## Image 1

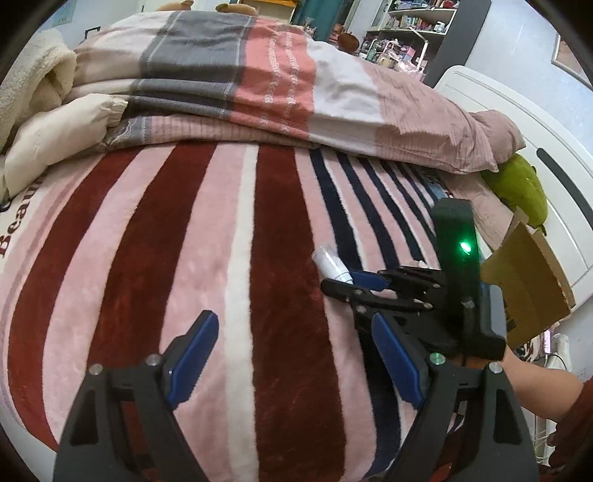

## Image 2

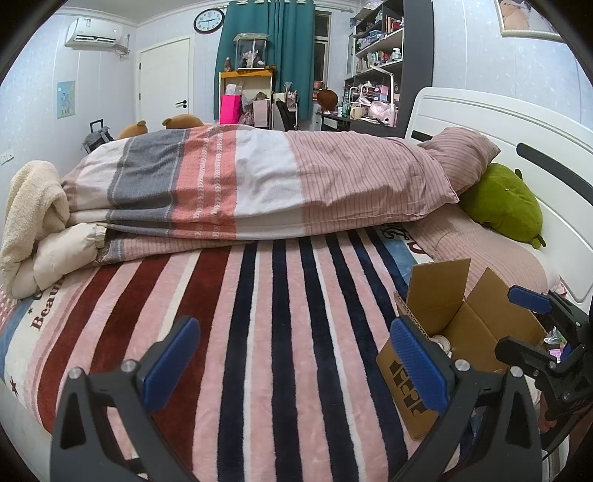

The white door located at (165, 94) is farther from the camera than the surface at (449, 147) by 1.63 m.
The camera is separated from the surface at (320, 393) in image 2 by 0.28 m.
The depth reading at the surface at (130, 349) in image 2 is 0.28 m.
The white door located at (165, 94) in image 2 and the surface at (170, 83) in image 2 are 0.18 m apart.
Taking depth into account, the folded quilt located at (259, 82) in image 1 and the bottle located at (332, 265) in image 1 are 0.36 m apart.
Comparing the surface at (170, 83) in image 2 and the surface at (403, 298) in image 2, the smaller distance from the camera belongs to the surface at (403, 298) in image 2.
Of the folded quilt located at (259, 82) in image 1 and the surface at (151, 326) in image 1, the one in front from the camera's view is the surface at (151, 326) in image 1.
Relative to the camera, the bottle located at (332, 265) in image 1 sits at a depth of 0.24 m.
